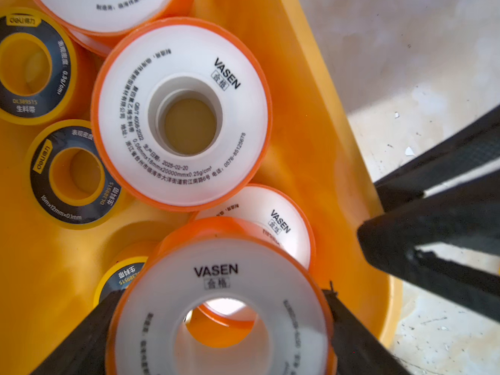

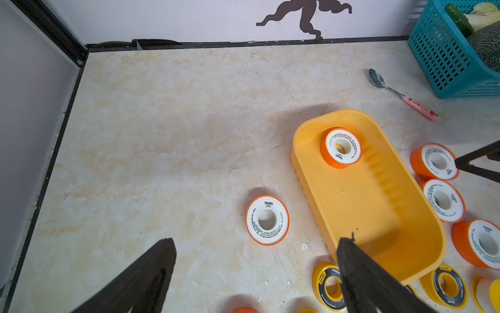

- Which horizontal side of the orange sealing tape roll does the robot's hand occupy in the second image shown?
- left
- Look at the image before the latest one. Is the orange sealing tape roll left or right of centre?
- left
